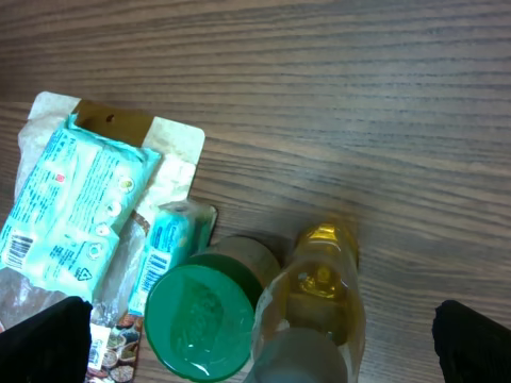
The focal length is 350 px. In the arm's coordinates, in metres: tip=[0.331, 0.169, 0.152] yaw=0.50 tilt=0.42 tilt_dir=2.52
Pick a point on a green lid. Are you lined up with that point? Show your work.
Green lid: at (198, 309)
Going straight down, the gripper lands at: (311, 228)
Error right in the image ~ -0.054 m
Error up in the image ~ -0.034 m
Image right, in the arm's axes = (cos(yaw), sin(yaw)) = (cos(0.50), sin(0.50)) = (0.878, 0.479)
Image up, in the arm's axes = (-sin(yaw), cos(yaw)) = (-0.479, 0.878)
Move = error right * image right + error up * image up = -0.054 * (0.878, 0.479) + (-0.034) * (-0.479, 0.878) = (-0.031, -0.056) m
Target = tip + move = (0.331, 0.169) + (-0.031, -0.056) = (0.300, 0.113) m
Distance to move = sqrt((-0.031)**2 + (-0.056)**2) = 0.064 m
Lined up (within 0.02 m)? 0.064 >= 0.02, so no
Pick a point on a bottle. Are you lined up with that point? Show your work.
Bottle: at (309, 325)
Going straight down, the gripper lands at: (311, 228)
Error right in the image ~ 0.009 m
Error up in the image ~ -0.012 m
Image right, in the arm's axes = (cos(yaw), sin(yaw)) = (cos(0.50), sin(0.50)) = (0.878, 0.479)
Image up, in the arm's axes = (-sin(yaw), cos(yaw)) = (-0.479, 0.878)
Move = error right * image right + error up * image up = 0.009 * (0.878, 0.479) + (-0.012) * (-0.479, 0.878) = (0.014, -0.006) m
Target = tip + move = (0.331, 0.169) + (0.014, -0.006) = (0.345, 0.163) m
Distance to move = sqrt(0.014**2 + (-0.006)**2) = 0.015 m
Lined up (within 0.02 m)? 0.015 < 0.02, so yes
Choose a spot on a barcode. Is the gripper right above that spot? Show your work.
Barcode: at (20, 243)
Going straight down, the gripper lands at: (311, 228)
Error right in the image ~ -0.199 m
Error up in the image ~ -0.011 m
Image right, in the arm's axes = (cos(yaw), sin(yaw)) = (cos(0.50), sin(0.50)) = (0.878, 0.479)
Image up, in the arm's axes = (-sin(yaw), cos(yaw)) = (-0.479, 0.878)
Move = error right * image right + error up * image up = -0.199 * (0.878, 0.479) + (-0.011) * (-0.479, 0.878) = (-0.169, -0.105) m
Target = tip + move = (0.331, 0.169) + (-0.169, -0.105) = (0.162, 0.064) m
Distance to move = sqrt((-0.169)**2 + (-0.105)**2) = 0.199 m
Lined up (within 0.02 m)? 0.199 >= 0.02, so no
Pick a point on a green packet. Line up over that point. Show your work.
Green packet: at (181, 228)
Going straight down, the gripper lands at: (311, 228)
Error right in the image ~ -0.079 m
Error up in the image ~ 0.003 m
Image right, in the arm's axes = (cos(yaw), sin(yaw)) = (cos(0.50), sin(0.50)) = (0.878, 0.479)
Image up, in the arm's axes = (-sin(yaw), cos(yaw)) = (-0.479, 0.878)
Move = error right * image right + error up * image up = -0.079 * (0.878, 0.479) + 0.003 * (-0.479, 0.878) = (-0.071, -0.035) m
Target = tip + move = (0.331, 0.169) + (-0.071, -0.035) = (0.260, 0.134) m
Distance to move = sqrt((-0.071)**2 + (-0.035)**2) = 0.079 m
Lined up before moving (within 0.02 m)? 0.079 >= 0.02, so no
